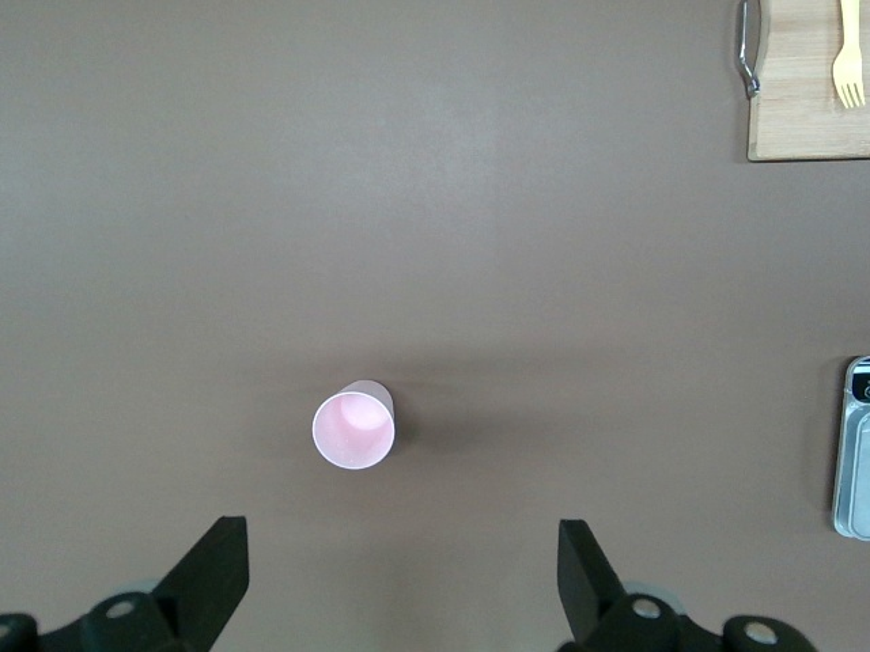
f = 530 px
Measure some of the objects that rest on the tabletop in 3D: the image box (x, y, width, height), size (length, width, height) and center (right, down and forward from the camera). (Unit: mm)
- white cup: [313, 380, 83, 90]; [80, 76, 69]; [-78, 91, 538] mm

